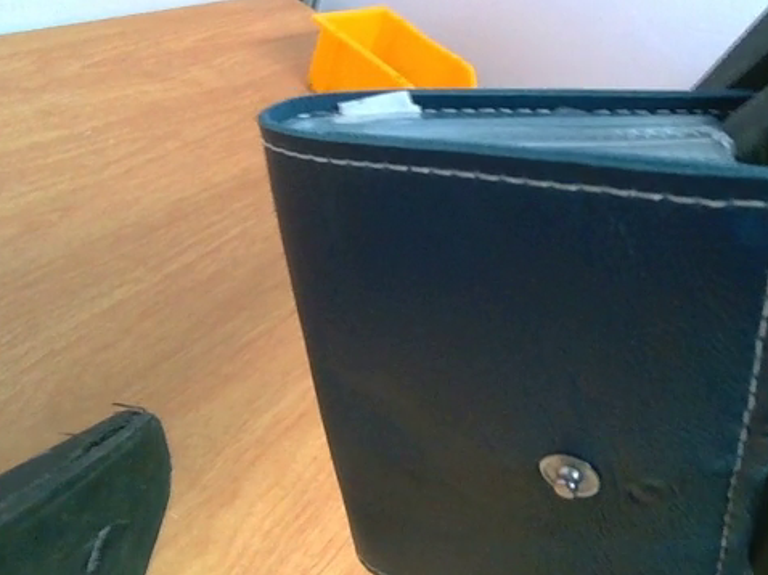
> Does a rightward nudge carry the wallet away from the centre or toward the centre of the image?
Away from the centre
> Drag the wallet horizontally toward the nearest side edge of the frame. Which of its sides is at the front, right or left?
Right
